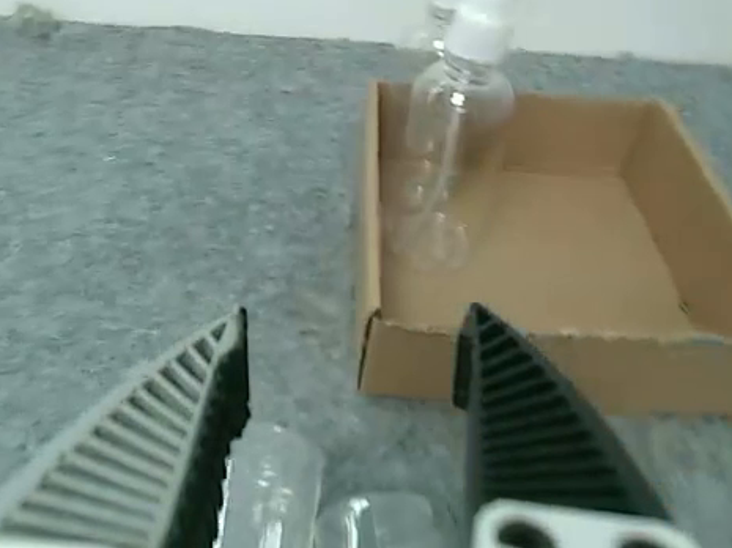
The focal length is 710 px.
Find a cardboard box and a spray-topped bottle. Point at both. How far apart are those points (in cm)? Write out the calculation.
Cardboard box: pixel (616, 252), depth ≈ 34.2 cm
Spray-topped bottle: pixel (462, 98), depth ≈ 28.8 cm
Offset in the image plane ≈ 10.7 cm
Depth offset = 34.2 - 28.8 = 5.4 cm
Straight-line distance = sqrt(offset in the image plane^2 + depth offset^2) = sqrt(10.7^2 + 5.4^2) = 12.0 cm
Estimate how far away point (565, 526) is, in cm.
7.2
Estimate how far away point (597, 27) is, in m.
0.49
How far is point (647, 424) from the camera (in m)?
0.28
